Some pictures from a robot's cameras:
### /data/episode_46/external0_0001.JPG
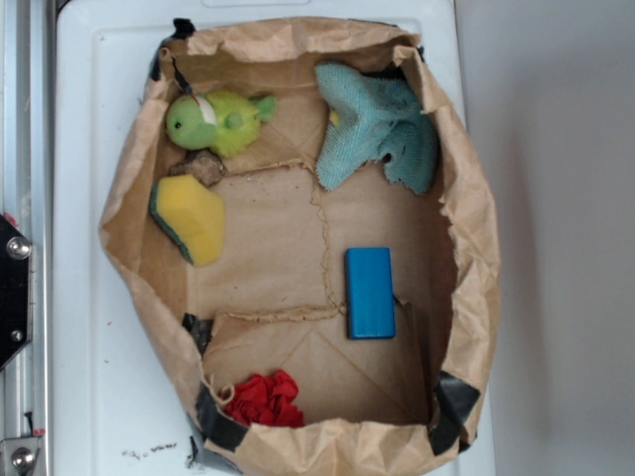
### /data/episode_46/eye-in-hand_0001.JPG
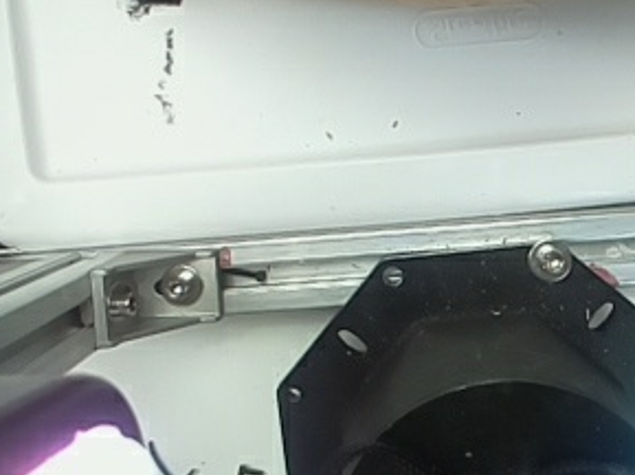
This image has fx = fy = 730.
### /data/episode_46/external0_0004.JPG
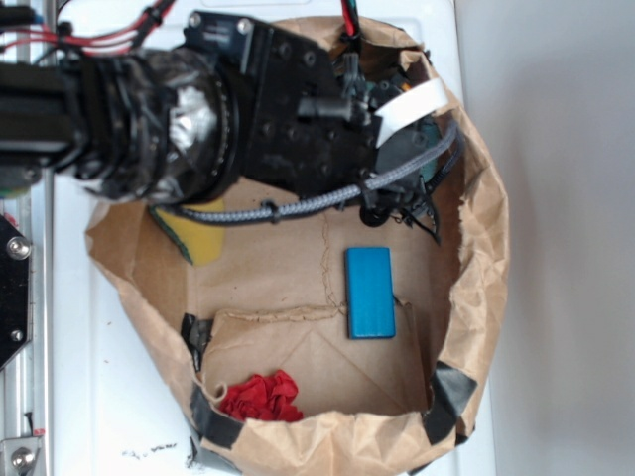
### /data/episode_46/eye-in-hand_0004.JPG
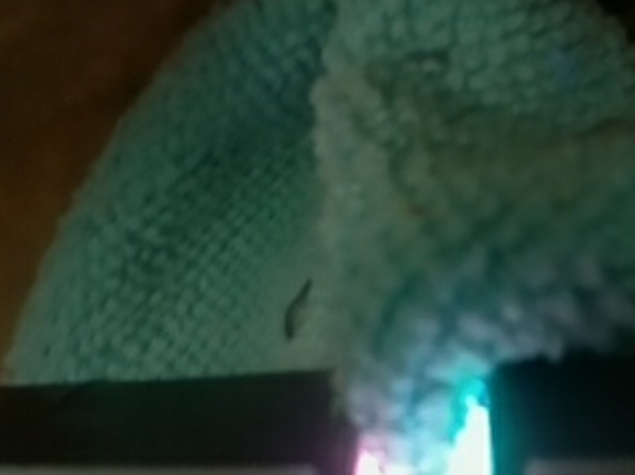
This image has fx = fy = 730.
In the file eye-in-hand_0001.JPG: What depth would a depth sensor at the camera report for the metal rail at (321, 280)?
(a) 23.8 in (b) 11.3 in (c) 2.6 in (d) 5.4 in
(b) 11.3 in
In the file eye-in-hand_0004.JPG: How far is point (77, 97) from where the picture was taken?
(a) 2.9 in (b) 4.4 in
(a) 2.9 in
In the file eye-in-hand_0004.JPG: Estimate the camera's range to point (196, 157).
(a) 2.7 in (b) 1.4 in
(a) 2.7 in
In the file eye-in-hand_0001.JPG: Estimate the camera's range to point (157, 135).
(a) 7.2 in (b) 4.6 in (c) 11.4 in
(c) 11.4 in
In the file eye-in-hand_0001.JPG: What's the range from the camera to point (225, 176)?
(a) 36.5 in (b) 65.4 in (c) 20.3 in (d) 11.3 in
(d) 11.3 in
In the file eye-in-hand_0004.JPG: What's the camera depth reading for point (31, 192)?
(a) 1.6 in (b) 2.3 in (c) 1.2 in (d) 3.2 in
(d) 3.2 in
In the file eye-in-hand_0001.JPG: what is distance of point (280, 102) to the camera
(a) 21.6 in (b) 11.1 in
(b) 11.1 in
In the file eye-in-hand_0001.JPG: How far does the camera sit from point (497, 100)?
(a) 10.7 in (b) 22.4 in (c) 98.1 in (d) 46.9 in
(a) 10.7 in
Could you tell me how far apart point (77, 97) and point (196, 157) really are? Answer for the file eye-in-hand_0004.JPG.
0.6 in
